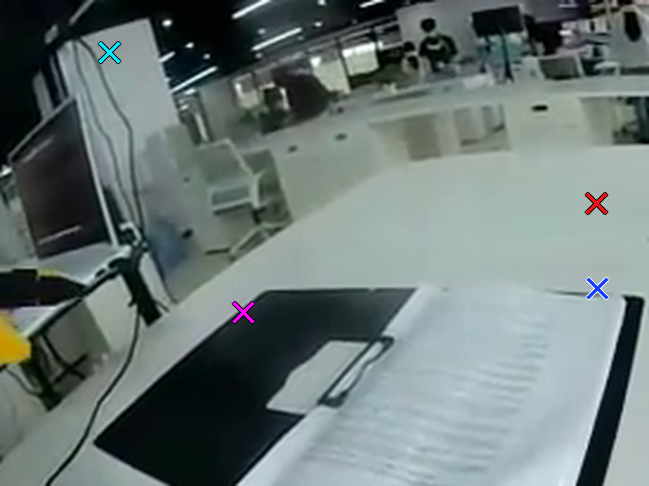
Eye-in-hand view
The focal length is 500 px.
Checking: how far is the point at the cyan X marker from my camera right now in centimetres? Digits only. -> 433.5
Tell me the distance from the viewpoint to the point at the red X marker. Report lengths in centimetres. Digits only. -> 64.8
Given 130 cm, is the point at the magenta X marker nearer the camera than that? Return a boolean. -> True
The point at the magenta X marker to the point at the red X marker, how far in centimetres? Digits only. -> 51.8
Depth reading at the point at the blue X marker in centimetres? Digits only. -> 43.0
